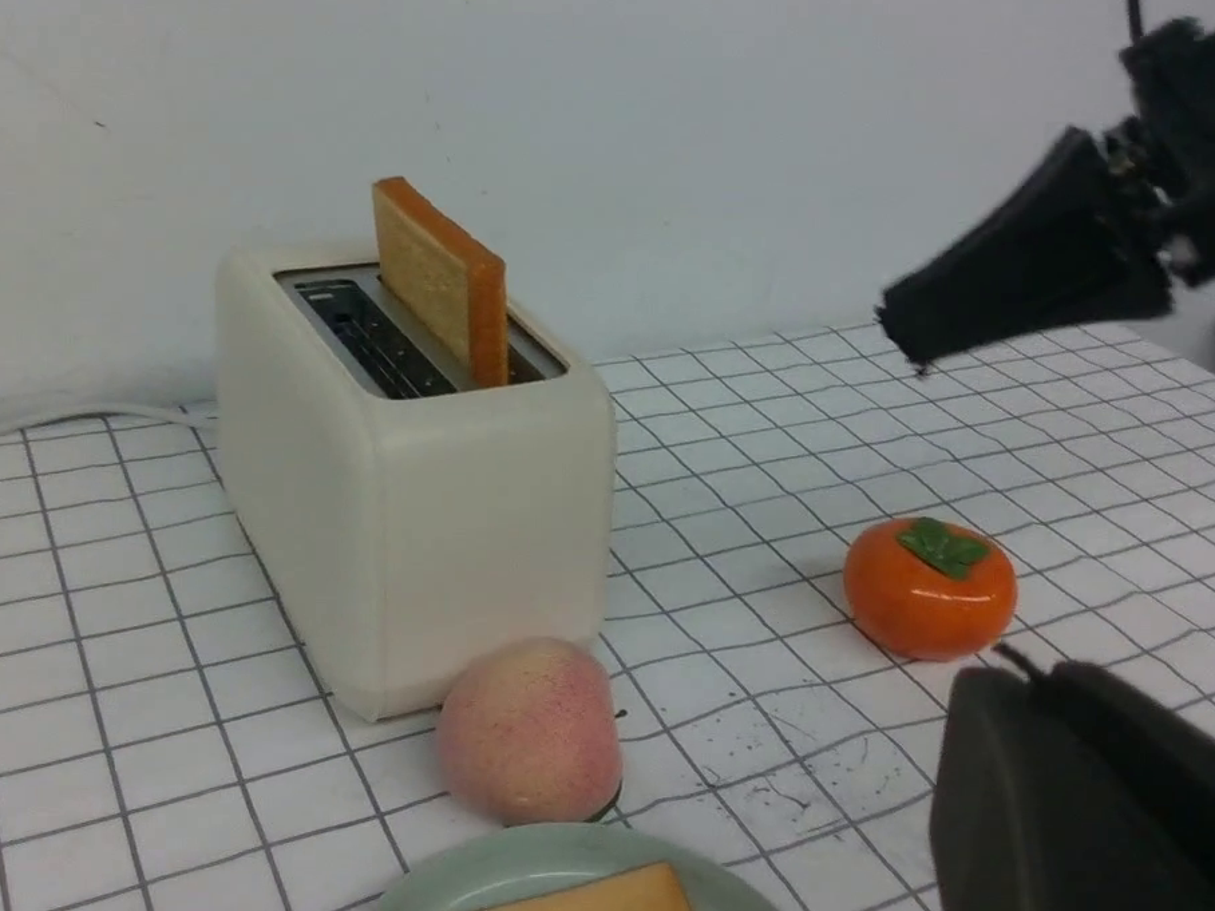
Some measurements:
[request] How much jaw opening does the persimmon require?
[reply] The physical width of the persimmon comes out to 0.085 m.
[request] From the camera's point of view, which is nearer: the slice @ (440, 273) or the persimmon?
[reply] Of the slice @ (440, 273) and the persimmon, nearest the camera position is the slice.
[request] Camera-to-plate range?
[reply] The plate has a depth from the camera of 0.483 m.
